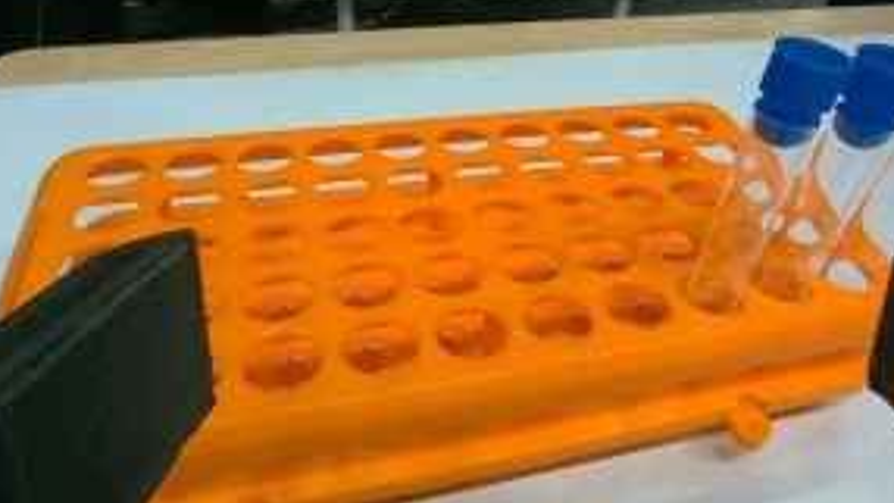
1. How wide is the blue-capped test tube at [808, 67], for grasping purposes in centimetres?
1.4
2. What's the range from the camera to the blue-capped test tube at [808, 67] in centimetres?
13.7
